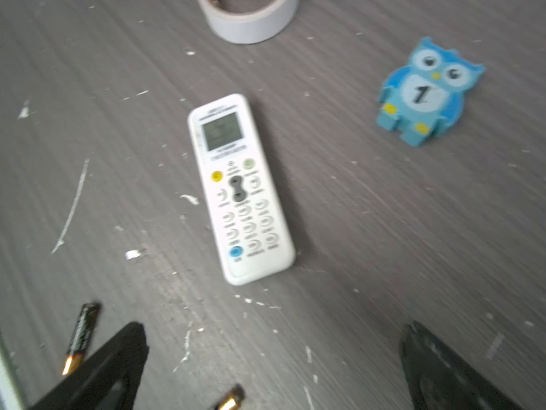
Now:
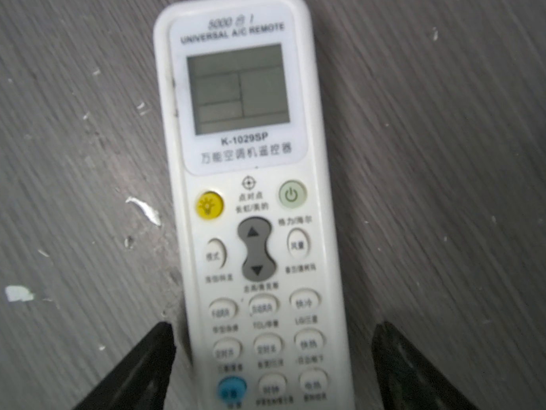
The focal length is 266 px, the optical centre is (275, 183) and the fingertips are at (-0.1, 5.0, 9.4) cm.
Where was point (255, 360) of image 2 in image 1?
[244, 236]
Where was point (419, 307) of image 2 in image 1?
[329, 213]
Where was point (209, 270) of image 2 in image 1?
[219, 201]
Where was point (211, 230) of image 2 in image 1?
[218, 185]
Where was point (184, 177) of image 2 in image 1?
[205, 168]
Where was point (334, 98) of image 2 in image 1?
[266, 129]
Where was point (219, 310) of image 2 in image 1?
[225, 216]
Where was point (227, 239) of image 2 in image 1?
[225, 187]
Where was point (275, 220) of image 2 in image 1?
[243, 175]
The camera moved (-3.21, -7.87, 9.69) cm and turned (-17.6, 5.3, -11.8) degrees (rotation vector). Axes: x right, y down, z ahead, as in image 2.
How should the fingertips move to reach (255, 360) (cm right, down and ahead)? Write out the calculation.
In image 1: (244, 236)
Lens distortion: small
Corrected for the turn = (244, 236) rotated by (17.6, -5.3, 11.8) degrees = (217, 144)
Disparity in y = 144 - 360 = -216 px
Pixels from centre = 144 - 183 = -39 px
Depth = (focal length · move down - pixels from centre · move ahead) / disparity = (266 · (-7.87) - (-39) · 9.69) / (-216) = (-2093.42 - (-377.91)) / (-216) = -1715.51 / (-216) = 7.9 cm
Right of the camera ≈ -0.6 cm
Down from the camera ≈ 4.9 cm
From the fingertips = (right, down, depth) - fingertips = (-0.6, 4.9, 7.9) - (-0.1, 5.0, 9.4) = (-0.5, -0.1, -1.5) cm
Would closing now pinch that exact spot? yes
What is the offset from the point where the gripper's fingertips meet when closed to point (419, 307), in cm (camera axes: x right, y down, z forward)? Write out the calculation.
In image 1: (329, 213)
Lens distortion: small
Corrected for the turn = (329, 213) rotated by (17.6, -5.3, 11.8) degrees = (305, 139)
Disparity in y = 139 - 307 = -168 px
Pixels from centre = 139 - 183 = -44 px
Depth = (focal length · move down - pixels from centre · move ahead) / disparity = (266 · (-7.87) - (-44) · 9.69) / (-168) = (-2093.42 - (-426.36)) / (-168) = -1667.06 / (-168) = 9.9 cm
Right of the camera ≈ 5.4 cm
Down from the camera ≈ 4.3 cm
From the fingertips = (right, down, depth) - fingertips = (5.4, 4.3, 9.9) - (-0.1, 5.0, 9.4) = (5.5, -0.7, 0.5) cm
Would closing now pinch that exact spot? no
